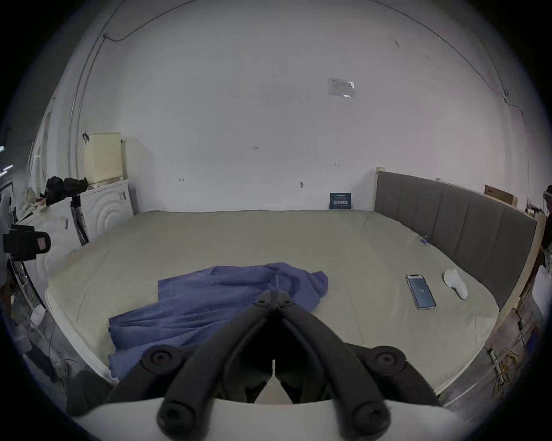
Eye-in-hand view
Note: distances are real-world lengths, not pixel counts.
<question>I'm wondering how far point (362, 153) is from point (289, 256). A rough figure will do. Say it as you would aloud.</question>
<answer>one hundred two centimetres</answer>
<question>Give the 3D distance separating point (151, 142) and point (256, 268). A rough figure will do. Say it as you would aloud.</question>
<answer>one hundred fifty centimetres</answer>
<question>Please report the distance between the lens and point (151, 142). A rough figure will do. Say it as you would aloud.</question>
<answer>one hundred eight centimetres</answer>
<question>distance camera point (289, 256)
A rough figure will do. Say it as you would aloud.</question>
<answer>fifty-eight centimetres</answer>
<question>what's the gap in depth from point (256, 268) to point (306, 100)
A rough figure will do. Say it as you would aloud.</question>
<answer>fifty-four centimetres</answer>
